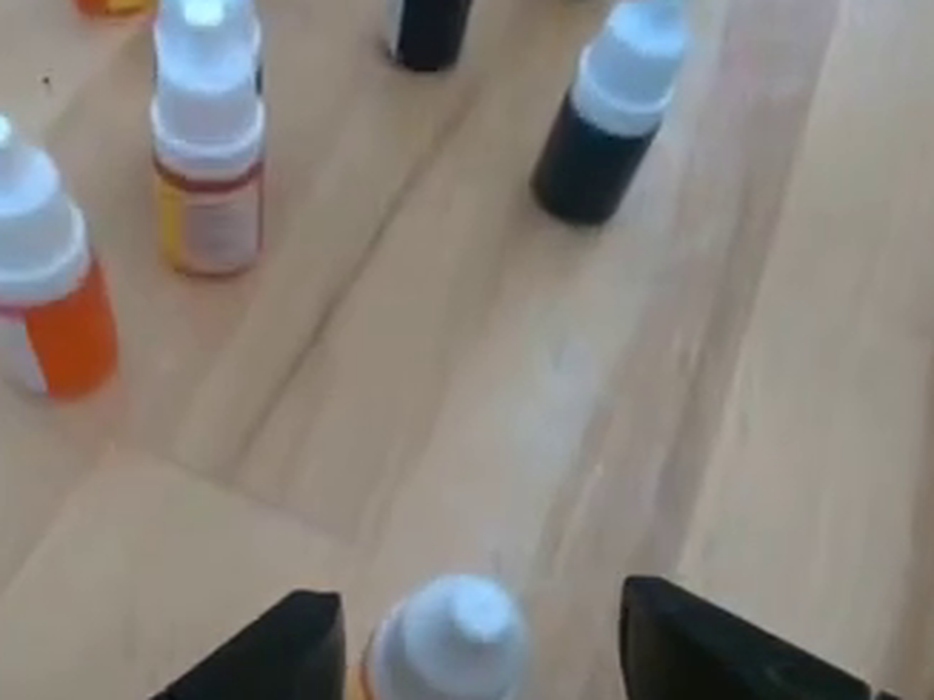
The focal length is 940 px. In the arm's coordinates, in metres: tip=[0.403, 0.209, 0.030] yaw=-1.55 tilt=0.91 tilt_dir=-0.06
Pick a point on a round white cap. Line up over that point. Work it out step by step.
Round white cap: at (452, 644)
Spot straight below the gripper: (488, 609)
Gap right in the image ≈ -0.005 m
Gap up in the image ≈ -0.007 m
Image right, in the arm's axes = (cos(yaw), sin(yaw)) = (cos(-1.55), sin(-1.55)) = (0.021, -1.000)
Image up, in the arm's axes = (-sin(yaw), cos(yaw)) = (1.000, 0.021)
Move = gap right × image right + gap up × image up = -0.005 × (0.021, -1.000) + (-0.007) × (1.000, 0.021) = (-0.007, 0.005) m
Target = tip + move = (0.403, 0.209) + (-0.007, 0.005) = (0.396, 0.214) m
Length of the move = √((-0.007)² + 0.005²) = 0.009 m
Lined up to begin with (within 0.02 m)? 0.009 < 0.02, so yes
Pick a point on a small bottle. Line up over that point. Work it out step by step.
Small bottle: at (21, 224)
Spot straight below the gripper: (488, 609)
Gap right in the image ≈ -0.061 m
Gap up in the image ≈ 0.048 m
Image right, in the arm's axes = (cos(yaw), sin(yaw)) = (cos(-1.55), sin(-1.55)) = (0.021, -1.000)
Image up, in the arm's axes = (-sin(yaw), cos(yaw)) = (1.000, 0.021)
Move = gap right × image right + gap up × image up = -0.061 × (0.021, -1.000) + 0.048 × (1.000, 0.021) = (0.047, 0.062) m
Target = tip + move = (0.403, 0.209) + (0.047, 0.062) = (0.450, 0.271) m
Length of the move = √(0.047² + 0.062²) = 0.078 m
Lined up to begin with (within 0.02 m)? 0.078 ≥ 0.02, so no
